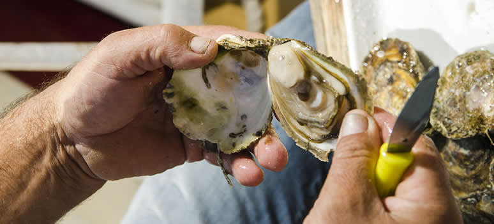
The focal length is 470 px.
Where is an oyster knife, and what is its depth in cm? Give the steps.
Location: (405, 136)
Endpoints: (380, 196), (436, 66)
Span in pixels = √((436 − 380)² + (196 − 66)²) = 142 px
Real span ≈ 7.8 cm
Depth = focal length × real span ÷ span in pixels = 470 × 7.8 ÷ 142 = 25.8 cm
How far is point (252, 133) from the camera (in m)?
0.37
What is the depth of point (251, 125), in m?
0.38
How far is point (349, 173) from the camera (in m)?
0.27
